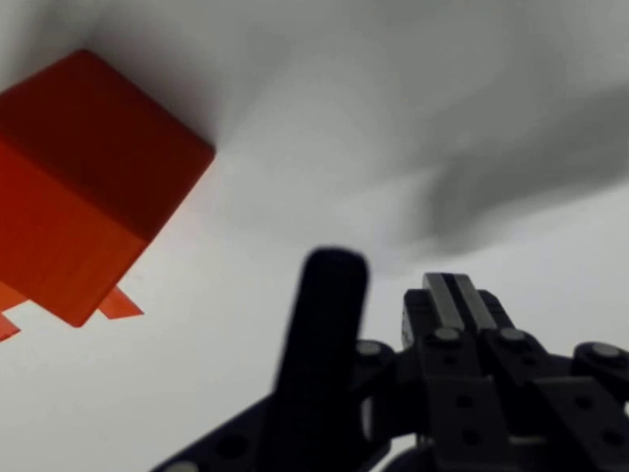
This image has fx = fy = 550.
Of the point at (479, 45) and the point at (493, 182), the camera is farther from the point at (493, 182).
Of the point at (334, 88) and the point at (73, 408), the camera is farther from the point at (73, 408).
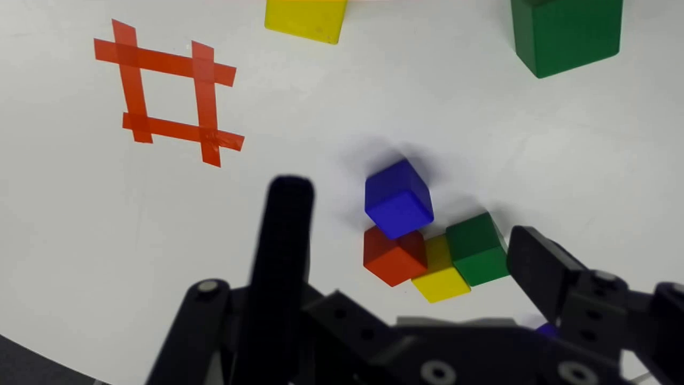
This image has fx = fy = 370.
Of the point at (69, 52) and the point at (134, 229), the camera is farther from the point at (134, 229).
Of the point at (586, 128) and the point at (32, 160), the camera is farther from the point at (32, 160).
